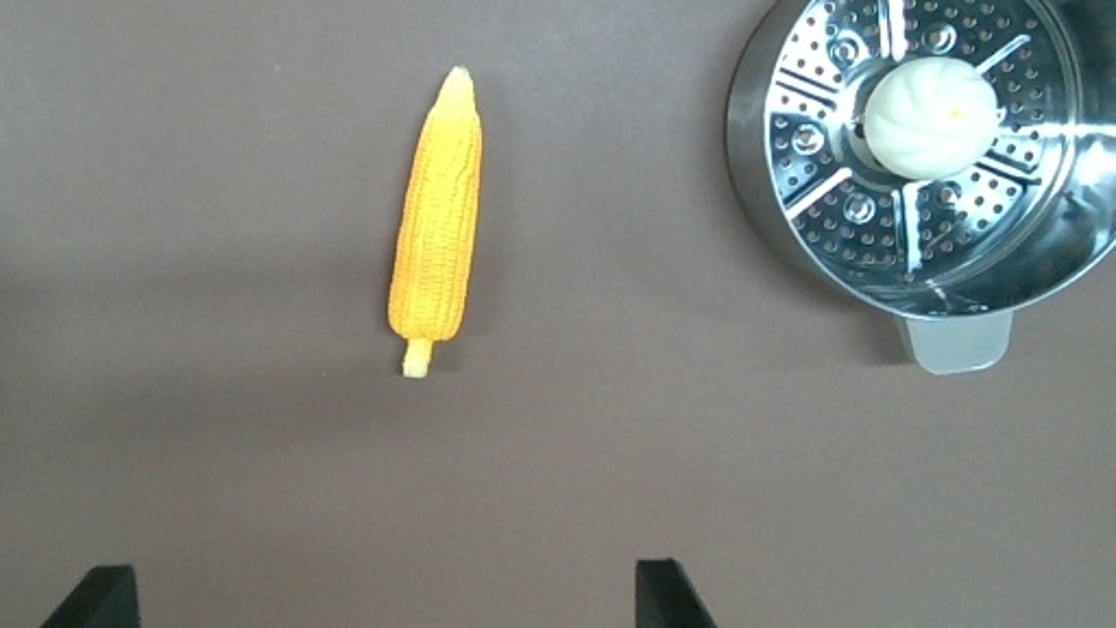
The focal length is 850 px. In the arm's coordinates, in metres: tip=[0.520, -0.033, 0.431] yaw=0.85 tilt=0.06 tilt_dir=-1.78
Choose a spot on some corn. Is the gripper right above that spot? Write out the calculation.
Corn: pixel (428, 275)
Spot straight below the gripper: (453, 272)
Error right in the image ~ -0.016 m
Error up in the image ~ -0.001 m
Image right, in the arm's axes = (cos(yaw), sin(yaw)) = (cos(0.85), sin(0.85)) = (0.660, 0.751)
Image up, in the arm's axes = (-sin(yaw), cos(yaw)) = (-0.751, 0.660)
Move = error right * image right + error up * image up = -0.016 * (0.660, 0.751) + (-0.001) * (-0.751, 0.660) = (-0.010, -0.013) m
Goal = tip + move = (0.520, -0.033) + (-0.010, -0.013) = (0.510, -0.046) m
Distance to move = sqrt((-0.010)**2 + (-0.013)**2) = 0.016 m
Lined up (within 0.02 m)? 0.016 < 0.02, so yes
